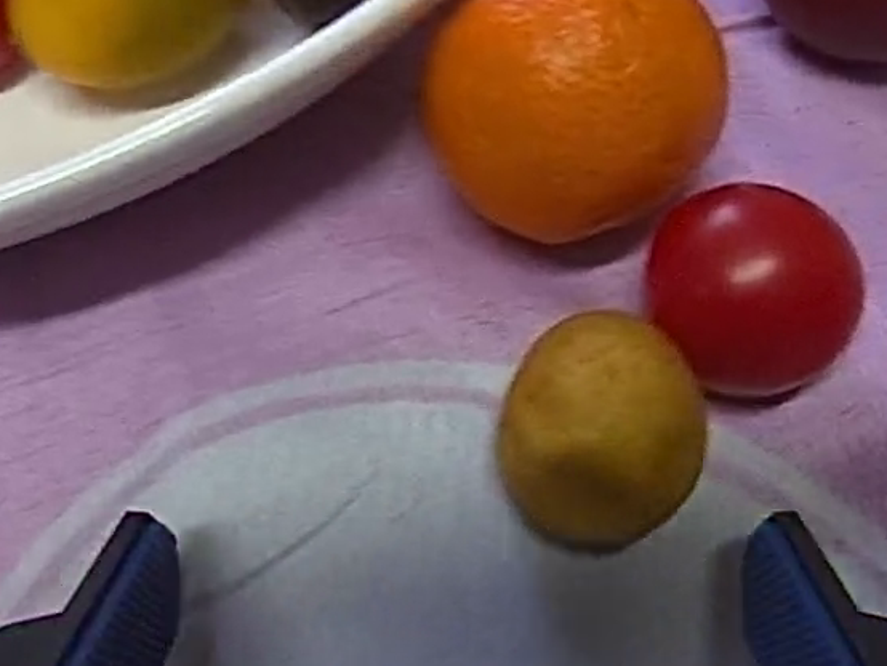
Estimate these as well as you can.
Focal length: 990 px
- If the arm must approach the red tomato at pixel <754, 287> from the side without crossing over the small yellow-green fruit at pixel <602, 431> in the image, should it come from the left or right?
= right
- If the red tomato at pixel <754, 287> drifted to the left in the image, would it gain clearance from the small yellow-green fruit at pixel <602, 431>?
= no
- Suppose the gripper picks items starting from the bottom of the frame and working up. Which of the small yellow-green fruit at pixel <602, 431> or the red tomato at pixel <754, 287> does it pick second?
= the red tomato
